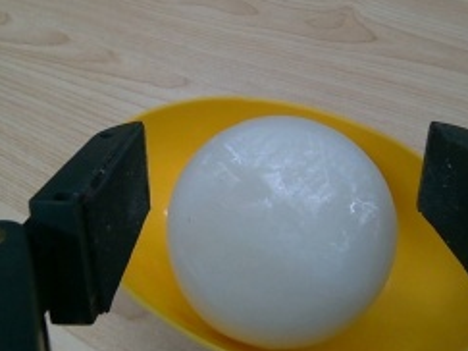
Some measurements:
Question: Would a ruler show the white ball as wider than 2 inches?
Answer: Yes

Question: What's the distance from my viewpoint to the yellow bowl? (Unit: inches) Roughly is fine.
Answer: 5 inches

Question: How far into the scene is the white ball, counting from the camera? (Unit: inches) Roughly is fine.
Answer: 4 inches

